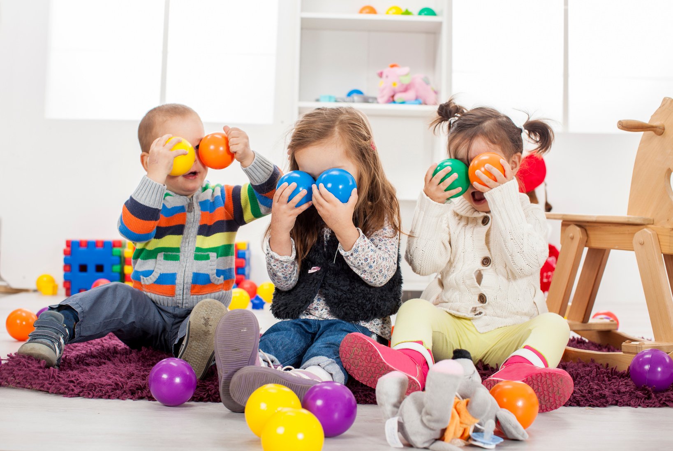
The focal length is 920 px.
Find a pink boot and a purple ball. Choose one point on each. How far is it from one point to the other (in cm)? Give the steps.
Pink boot: at (381, 361), depth ≈ 133.2 cm
Purple ball: at (331, 406), depth ≈ 119.7 cm
Gap across the image ≈ 8.0 cm
Depth gap = 133.2 − 119.7 = 13.5 cm
Straight-line distance = √(gap across the image² + depth gap²) = √(8.0² + 13.5²) = 15.7 cm
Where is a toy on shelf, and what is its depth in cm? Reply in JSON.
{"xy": [404, 86], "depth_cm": 295.8}
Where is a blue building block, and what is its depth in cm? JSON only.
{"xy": [88, 264], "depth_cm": 277.2}
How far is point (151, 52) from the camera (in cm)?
303.9
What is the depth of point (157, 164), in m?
1.574
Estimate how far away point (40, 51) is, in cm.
299.8
